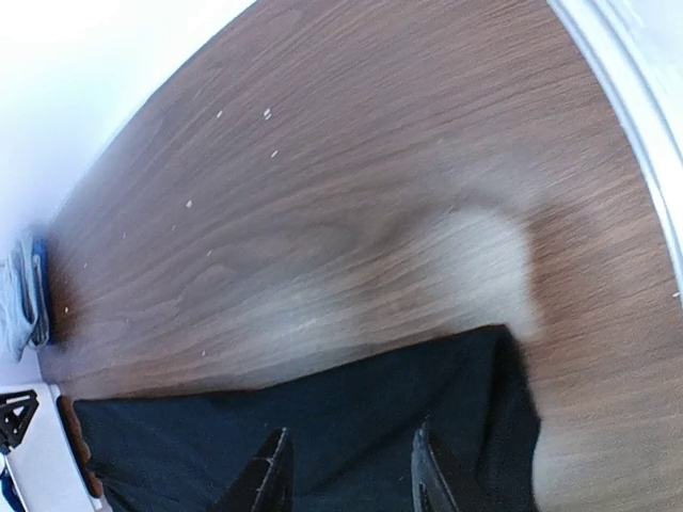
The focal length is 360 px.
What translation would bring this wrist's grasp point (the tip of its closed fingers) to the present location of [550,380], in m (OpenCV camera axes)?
(0.111, 0.015, 0.078)

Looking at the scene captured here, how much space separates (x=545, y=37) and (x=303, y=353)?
261mm

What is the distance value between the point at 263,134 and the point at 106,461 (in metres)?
0.58

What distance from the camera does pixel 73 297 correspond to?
18.39 inches

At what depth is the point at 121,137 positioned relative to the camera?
385mm

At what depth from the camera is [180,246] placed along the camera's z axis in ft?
1.03

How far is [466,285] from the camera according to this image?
0.20 meters

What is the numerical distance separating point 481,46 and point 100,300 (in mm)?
505

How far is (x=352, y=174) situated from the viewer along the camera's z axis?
22.9 centimetres

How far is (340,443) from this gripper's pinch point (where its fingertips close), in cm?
15.0

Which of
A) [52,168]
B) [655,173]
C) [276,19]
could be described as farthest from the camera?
[52,168]

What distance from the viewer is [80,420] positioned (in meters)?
0.48

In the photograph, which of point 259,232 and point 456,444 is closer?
point 456,444

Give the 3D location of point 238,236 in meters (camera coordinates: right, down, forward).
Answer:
(-0.085, -0.014, 0.276)

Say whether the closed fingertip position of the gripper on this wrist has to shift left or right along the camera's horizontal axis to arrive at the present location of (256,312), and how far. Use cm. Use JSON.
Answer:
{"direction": "left", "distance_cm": 7.0}

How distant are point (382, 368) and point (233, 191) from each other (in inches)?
6.99

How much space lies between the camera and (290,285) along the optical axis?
0.825 feet

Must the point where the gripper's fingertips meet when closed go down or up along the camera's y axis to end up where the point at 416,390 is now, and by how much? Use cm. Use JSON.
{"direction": "down", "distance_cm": 2.7}

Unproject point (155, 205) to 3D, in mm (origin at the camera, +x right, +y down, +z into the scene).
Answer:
(-198, -50, 336)

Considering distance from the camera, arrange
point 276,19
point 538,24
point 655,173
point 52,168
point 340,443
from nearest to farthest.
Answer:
point 655,173, point 538,24, point 340,443, point 276,19, point 52,168

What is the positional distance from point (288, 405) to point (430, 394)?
0.11 meters

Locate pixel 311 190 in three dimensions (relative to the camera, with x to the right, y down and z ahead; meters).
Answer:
(-0.024, -0.043, 0.243)

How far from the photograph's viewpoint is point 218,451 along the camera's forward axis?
28.2 cm

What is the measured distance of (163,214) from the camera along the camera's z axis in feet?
1.07

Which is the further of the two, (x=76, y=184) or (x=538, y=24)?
(x=76, y=184)

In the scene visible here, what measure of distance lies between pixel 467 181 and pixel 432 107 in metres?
0.05
